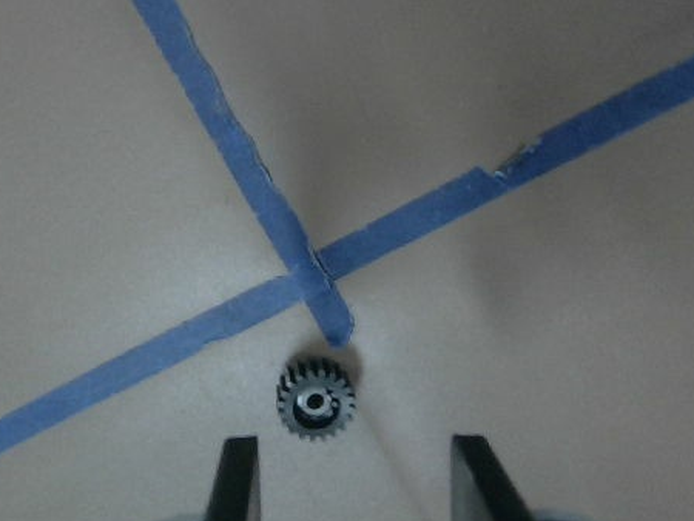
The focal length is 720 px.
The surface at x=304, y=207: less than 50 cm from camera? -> Yep
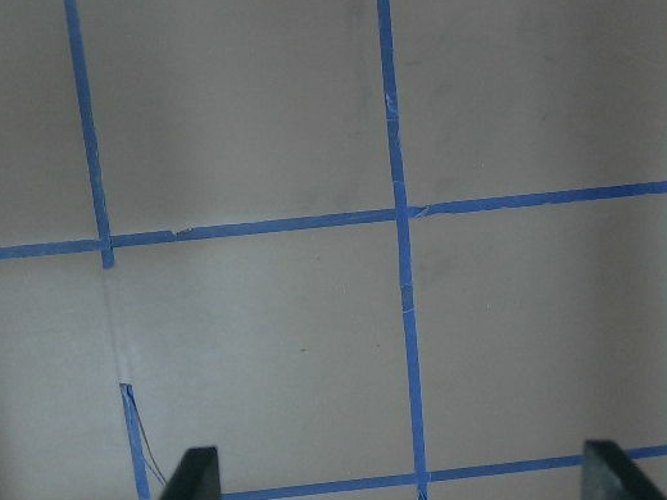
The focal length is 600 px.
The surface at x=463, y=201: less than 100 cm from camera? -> Yep
